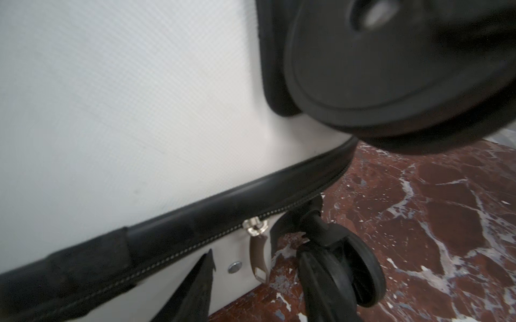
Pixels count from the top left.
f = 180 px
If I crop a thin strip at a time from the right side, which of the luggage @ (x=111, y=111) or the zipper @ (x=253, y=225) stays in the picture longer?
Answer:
The luggage
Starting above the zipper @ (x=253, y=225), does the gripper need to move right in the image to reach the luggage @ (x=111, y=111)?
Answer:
No
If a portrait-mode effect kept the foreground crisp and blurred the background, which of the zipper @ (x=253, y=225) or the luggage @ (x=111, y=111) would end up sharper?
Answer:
The luggage
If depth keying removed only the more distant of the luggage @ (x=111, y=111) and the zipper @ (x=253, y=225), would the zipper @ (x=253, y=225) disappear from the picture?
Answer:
Yes
